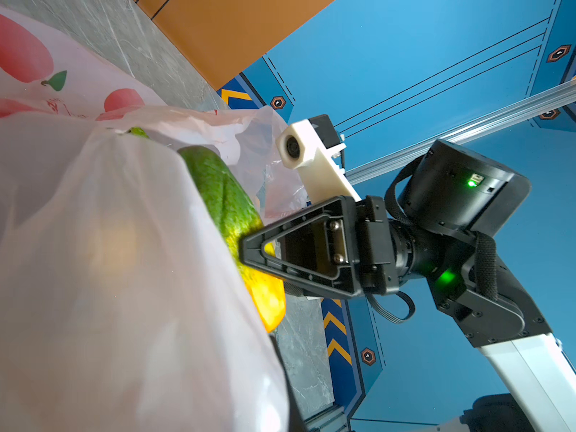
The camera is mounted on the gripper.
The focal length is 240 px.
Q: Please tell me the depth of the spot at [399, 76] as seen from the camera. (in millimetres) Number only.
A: 715
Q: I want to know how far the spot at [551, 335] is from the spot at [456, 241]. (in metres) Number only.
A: 0.097
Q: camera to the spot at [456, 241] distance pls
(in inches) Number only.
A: 9.0
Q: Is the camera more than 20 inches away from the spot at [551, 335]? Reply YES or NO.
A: NO
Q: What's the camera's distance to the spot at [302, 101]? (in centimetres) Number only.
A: 73.1
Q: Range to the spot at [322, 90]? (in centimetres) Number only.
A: 71.2
